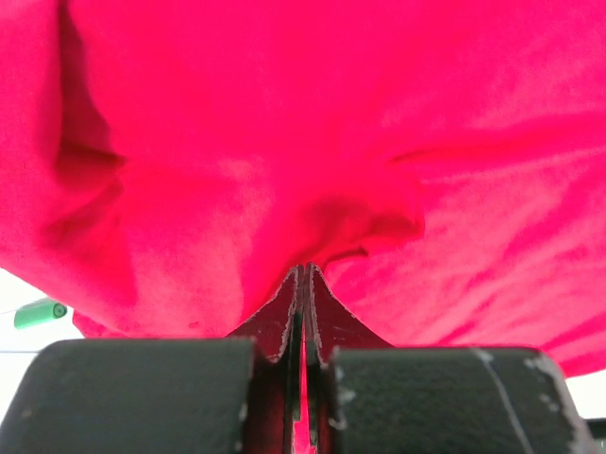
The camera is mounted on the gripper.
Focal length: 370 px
- Give me the range from the camera to the spot at (x=327, y=130).
[1] 5 cm
[2] 17 cm
[3] 9 cm
[4] 31 cm
- 2
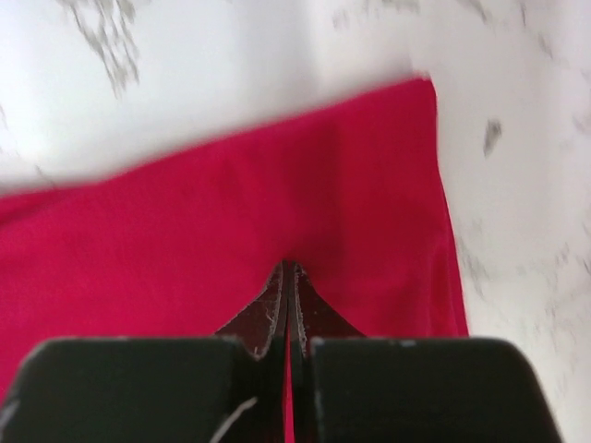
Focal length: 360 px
- Give me the range from the camera to the spot at (x=416, y=26).
[1] 3 cm
[2] 7 cm
[3] 14 cm
[4] 2 cm
- 3
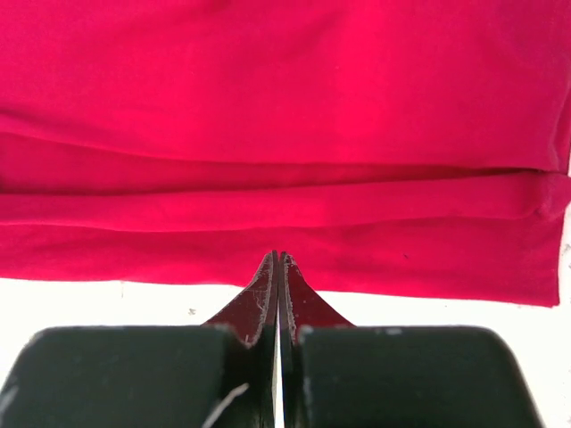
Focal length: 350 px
- Give me the range from the camera to the spot at (x=332, y=268).
[1] 50 cm
[2] 23 cm
- 2
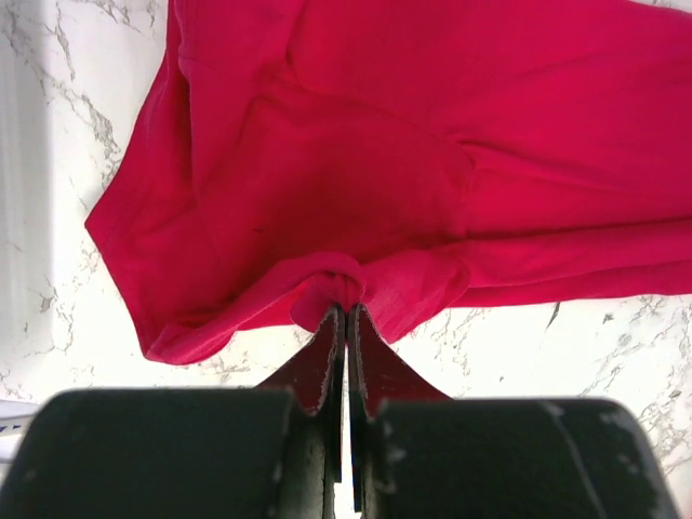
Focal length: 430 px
- Give me the range from the camera to the spot at (x=396, y=100).
[1] 26 cm
[2] 19 cm
- 1
